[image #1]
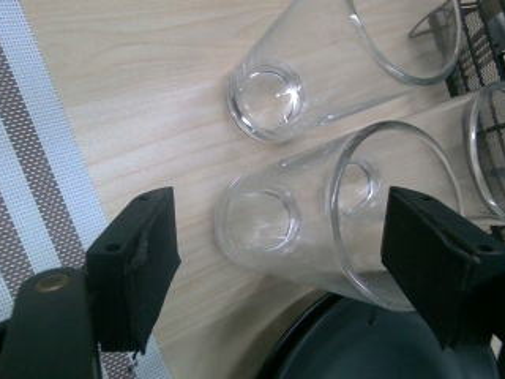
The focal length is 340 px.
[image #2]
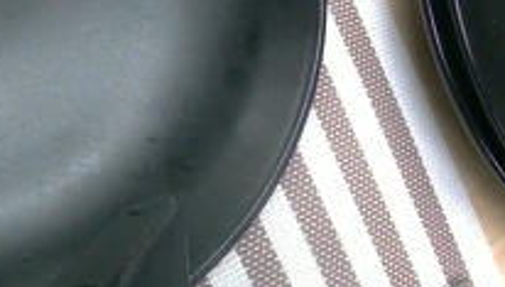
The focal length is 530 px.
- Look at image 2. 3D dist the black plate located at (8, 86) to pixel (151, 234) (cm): 7.8
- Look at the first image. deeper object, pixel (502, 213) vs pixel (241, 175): pixel (241, 175)
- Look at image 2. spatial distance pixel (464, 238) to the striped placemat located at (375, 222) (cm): 4.1
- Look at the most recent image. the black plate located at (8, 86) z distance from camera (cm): 13.9
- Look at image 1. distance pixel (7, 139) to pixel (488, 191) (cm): 21.0
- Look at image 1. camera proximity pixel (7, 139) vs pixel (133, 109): pixel (7, 139)
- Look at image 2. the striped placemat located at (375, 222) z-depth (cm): 18.0
